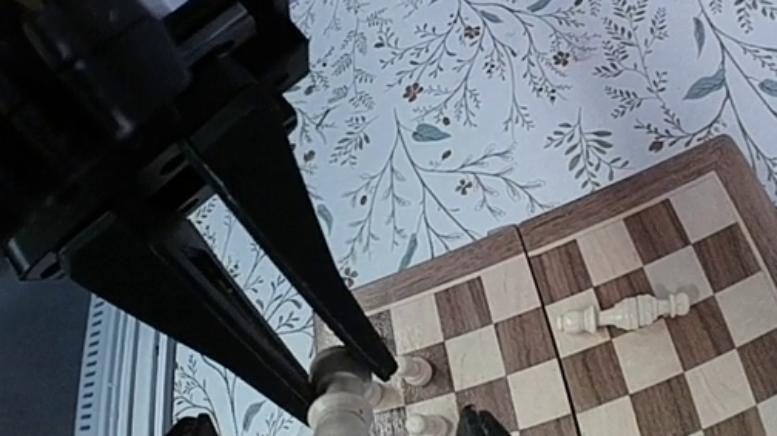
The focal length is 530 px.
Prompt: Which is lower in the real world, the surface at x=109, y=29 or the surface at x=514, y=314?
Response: The surface at x=514, y=314

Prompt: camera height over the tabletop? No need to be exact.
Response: 0.30 m

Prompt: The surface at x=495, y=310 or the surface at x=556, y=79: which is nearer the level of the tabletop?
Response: The surface at x=556, y=79

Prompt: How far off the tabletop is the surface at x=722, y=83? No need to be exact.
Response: 0.00 m

